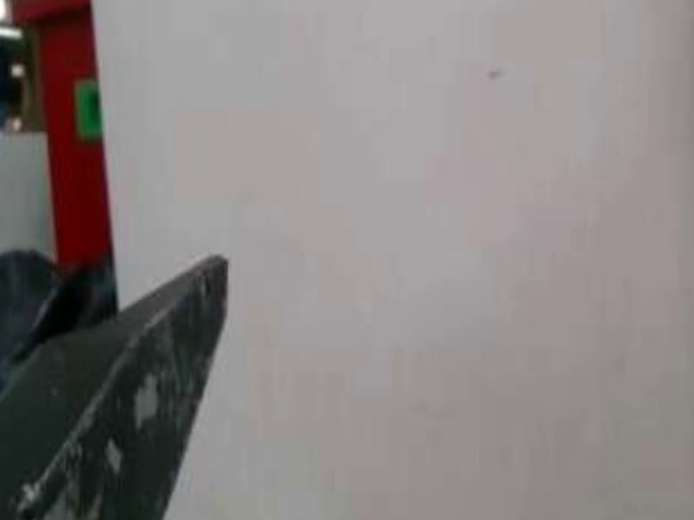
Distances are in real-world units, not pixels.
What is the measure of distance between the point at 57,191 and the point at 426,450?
428mm

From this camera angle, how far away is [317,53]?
47.8cm

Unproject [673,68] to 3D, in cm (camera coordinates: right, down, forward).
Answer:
(18.8, -8.3, 40.0)

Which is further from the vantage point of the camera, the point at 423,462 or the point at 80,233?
the point at 80,233

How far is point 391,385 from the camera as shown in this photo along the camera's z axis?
0.48 m

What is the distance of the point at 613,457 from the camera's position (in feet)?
1.43

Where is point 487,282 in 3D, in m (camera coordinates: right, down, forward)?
(0.088, 0.010, 0.452)

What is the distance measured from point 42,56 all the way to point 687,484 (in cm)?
62.1

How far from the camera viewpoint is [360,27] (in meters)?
0.47

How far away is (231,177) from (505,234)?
187 mm

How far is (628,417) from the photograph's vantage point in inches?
16.90

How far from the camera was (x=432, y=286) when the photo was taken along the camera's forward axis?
466mm

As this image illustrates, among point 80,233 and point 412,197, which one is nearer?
point 412,197

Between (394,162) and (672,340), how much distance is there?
0.622 feet

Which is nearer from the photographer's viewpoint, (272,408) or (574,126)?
(574,126)

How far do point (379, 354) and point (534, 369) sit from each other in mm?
101

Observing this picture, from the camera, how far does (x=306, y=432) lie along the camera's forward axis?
0.51 m

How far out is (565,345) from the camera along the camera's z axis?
0.44 meters

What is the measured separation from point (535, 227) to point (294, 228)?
0.523 ft

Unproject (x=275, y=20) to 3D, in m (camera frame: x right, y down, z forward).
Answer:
(-0.045, -0.116, 0.487)

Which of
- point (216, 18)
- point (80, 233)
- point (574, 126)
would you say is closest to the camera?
point (574, 126)

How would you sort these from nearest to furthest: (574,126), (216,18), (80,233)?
(574,126)
(216,18)
(80,233)

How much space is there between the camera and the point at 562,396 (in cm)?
44.2
